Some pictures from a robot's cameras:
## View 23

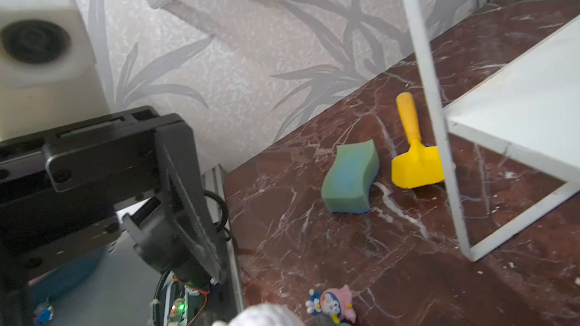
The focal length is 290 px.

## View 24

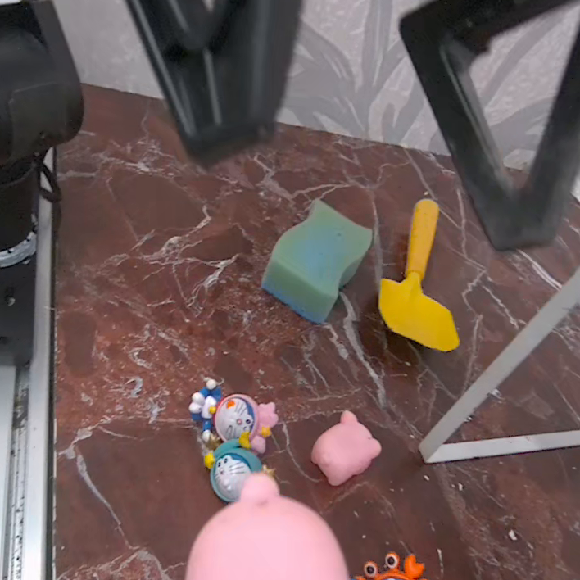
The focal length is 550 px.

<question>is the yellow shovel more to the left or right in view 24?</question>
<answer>right</answer>
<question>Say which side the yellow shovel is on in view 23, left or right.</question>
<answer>right</answer>
